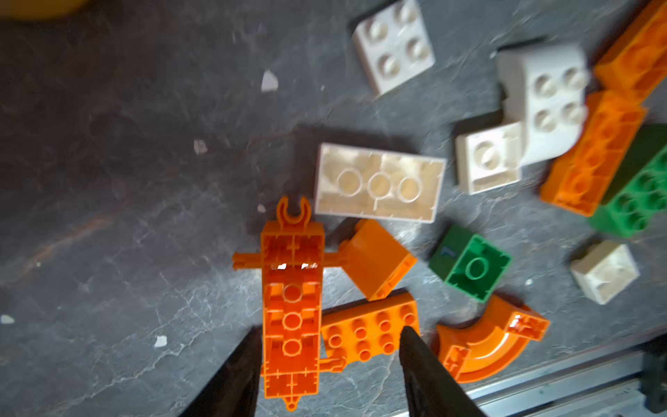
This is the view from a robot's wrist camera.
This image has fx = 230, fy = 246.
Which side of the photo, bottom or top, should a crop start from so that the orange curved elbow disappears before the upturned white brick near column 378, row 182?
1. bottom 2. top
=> 1
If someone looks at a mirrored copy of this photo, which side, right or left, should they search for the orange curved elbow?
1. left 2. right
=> 1
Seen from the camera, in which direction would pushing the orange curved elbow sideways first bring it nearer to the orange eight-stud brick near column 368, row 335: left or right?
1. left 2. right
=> 1
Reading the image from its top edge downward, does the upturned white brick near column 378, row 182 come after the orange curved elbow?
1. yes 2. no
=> 2
